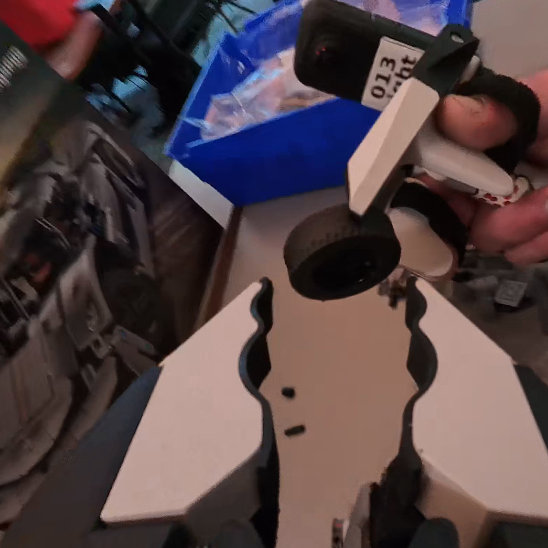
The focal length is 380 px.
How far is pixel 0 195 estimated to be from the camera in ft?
1.055

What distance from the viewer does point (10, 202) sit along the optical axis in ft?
1.068

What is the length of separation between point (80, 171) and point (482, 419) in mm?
381

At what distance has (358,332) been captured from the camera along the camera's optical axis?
1.039 feet

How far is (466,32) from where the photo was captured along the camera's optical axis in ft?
0.565

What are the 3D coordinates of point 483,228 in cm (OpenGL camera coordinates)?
(11.5, 2.5, -19.8)

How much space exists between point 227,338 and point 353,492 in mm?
211

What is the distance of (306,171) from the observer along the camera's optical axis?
1.368 feet

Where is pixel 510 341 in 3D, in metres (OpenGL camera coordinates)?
(0.164, -0.047, -0.239)

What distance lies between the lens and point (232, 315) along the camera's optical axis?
0.113 meters

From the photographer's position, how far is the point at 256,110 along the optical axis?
367 millimetres

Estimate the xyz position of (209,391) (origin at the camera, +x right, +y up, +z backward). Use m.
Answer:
(-0.013, -0.026, -0.085)

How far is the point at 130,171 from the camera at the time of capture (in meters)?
0.415

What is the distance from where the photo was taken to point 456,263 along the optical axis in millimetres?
195
